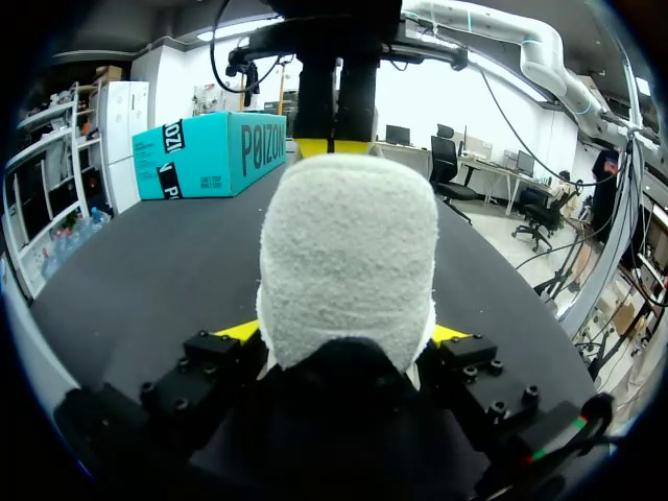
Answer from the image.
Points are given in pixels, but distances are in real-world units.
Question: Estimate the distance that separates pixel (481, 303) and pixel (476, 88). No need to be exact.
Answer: approx 404 centimeters

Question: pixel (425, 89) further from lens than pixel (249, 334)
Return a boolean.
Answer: True

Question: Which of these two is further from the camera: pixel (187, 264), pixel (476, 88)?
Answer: Pixel (476, 88) is the farther one.

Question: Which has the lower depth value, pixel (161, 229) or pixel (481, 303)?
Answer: It looks like pixel (481, 303) is nearer.

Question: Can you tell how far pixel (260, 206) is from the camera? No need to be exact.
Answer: 33 centimeters or so.

